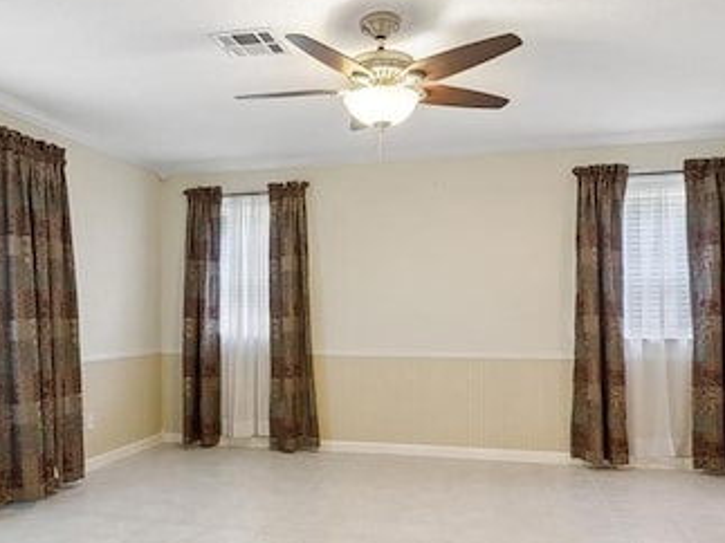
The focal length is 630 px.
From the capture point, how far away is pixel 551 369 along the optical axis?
5092 mm

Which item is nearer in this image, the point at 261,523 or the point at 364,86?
the point at 364,86

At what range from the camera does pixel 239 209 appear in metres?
5.72

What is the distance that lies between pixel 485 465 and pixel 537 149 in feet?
8.47

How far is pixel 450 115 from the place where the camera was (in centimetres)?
447

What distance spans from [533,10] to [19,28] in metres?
2.40

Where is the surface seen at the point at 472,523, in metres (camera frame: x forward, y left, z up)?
(3.57, -0.63, -1.48)

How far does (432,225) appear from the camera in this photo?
5394 millimetres

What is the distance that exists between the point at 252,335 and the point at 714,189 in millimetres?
3869

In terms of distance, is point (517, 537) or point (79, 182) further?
point (79, 182)

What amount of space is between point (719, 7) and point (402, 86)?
4.77 ft

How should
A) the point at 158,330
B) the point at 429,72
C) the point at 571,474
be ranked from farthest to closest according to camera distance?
the point at 158,330 → the point at 571,474 → the point at 429,72

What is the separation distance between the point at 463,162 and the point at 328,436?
8.65ft

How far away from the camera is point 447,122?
15.2ft

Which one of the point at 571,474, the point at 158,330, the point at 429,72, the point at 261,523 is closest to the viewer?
the point at 429,72

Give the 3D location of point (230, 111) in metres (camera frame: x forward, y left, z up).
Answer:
(4.27, 0.90, 1.06)

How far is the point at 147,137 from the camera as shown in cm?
490

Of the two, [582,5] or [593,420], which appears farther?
[593,420]

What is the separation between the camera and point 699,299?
15.6 ft

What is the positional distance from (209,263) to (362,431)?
2.03 meters

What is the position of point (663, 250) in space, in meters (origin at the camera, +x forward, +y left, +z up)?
(4.97, -2.31, 0.15)

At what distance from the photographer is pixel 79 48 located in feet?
10.7

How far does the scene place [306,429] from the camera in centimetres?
540
